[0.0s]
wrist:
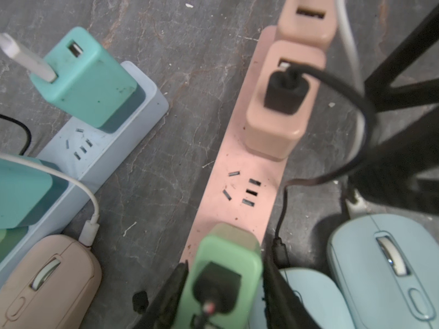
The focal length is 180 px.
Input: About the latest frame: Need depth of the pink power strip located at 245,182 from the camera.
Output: 11.9 cm
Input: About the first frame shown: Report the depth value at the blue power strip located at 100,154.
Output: 14.2 cm
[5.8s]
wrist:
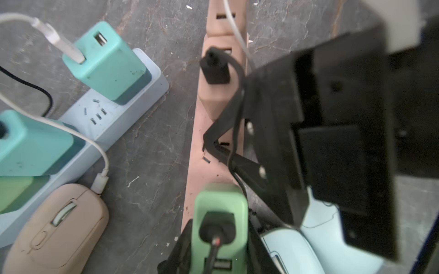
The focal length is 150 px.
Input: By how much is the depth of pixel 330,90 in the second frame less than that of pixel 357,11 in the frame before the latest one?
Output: 11.6 cm
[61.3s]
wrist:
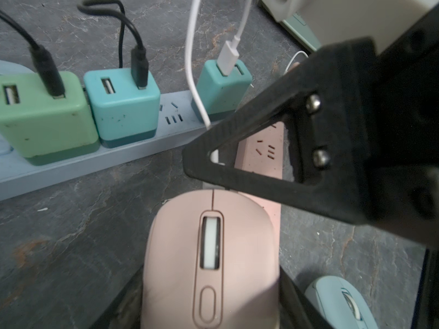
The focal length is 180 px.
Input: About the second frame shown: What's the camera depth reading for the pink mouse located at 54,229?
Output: 12.8 cm
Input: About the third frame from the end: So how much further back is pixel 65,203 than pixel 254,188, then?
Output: 2.9 cm
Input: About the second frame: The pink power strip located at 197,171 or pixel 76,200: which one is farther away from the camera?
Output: Pixel 76,200
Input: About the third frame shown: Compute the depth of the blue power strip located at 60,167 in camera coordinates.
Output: 11.9 cm
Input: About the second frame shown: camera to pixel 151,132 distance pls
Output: 17.0 cm
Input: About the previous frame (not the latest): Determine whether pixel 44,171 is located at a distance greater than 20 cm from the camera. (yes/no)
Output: No
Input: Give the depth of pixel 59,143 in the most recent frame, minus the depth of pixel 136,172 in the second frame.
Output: -6.1 cm
